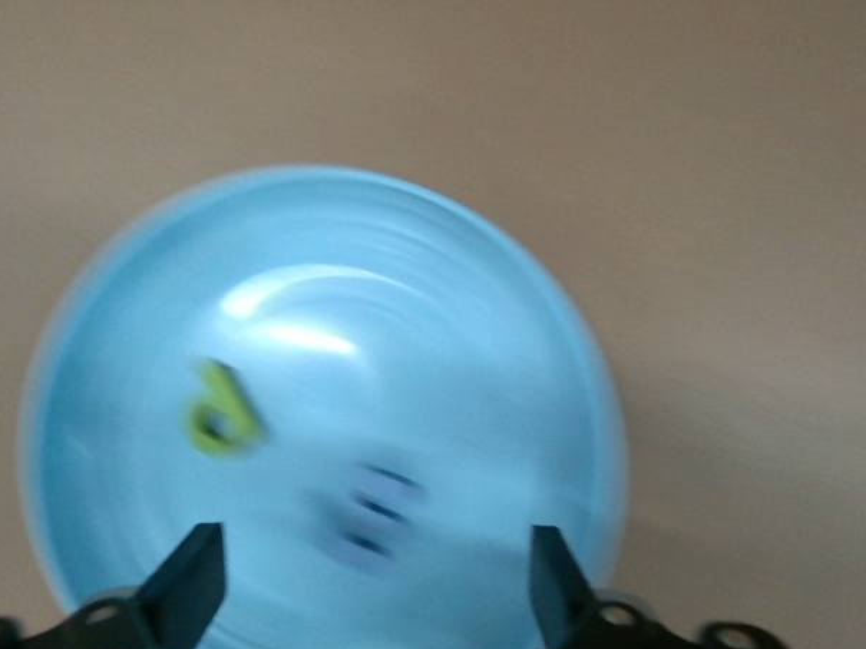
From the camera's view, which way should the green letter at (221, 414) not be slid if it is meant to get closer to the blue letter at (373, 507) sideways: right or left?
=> left
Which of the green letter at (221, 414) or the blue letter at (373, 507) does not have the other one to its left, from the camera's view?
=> the green letter
